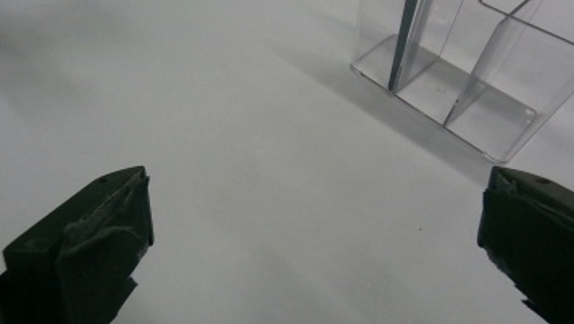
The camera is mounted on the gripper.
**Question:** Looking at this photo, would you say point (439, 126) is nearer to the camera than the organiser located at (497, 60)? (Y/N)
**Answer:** N

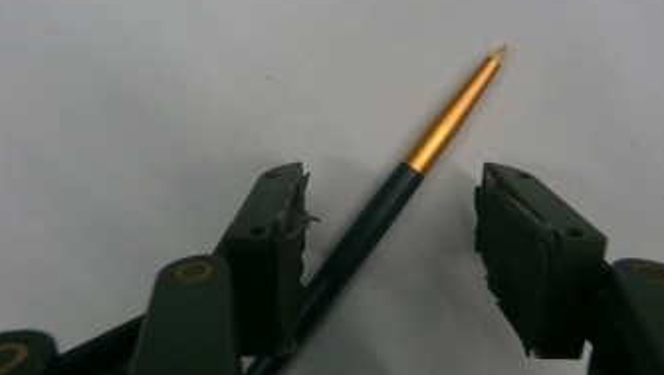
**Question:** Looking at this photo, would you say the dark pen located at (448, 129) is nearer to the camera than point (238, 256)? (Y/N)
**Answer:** N

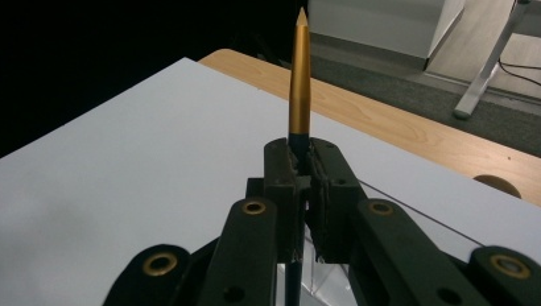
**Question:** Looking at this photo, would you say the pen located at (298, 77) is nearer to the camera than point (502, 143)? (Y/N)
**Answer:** Y

